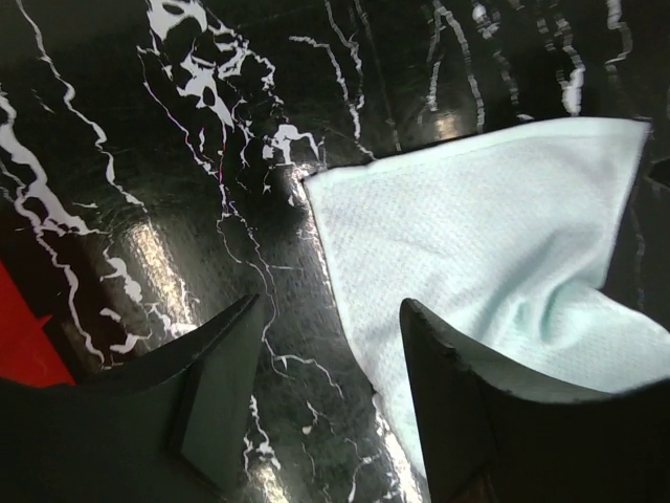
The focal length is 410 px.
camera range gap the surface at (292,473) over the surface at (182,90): 8.1 cm
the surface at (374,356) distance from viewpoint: 27.3 cm
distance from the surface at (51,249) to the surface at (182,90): 11.0 cm
